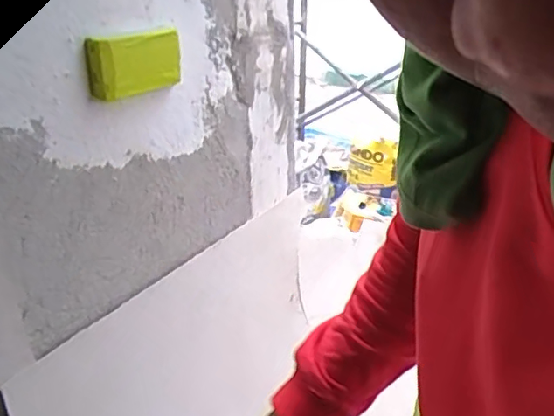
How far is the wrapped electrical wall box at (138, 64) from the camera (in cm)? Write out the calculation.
Endpoints: (86, 71), (180, 58)
Actual size ≈ 11.7 cm
Size in the image = √((180 − 86)² + (71 − 58)²) = 95 px
Focal length ≈ 540 px
Distance from the camera = focal length × actual size / size in the image = 540 × 11.7 / 95 = 66.5 cm
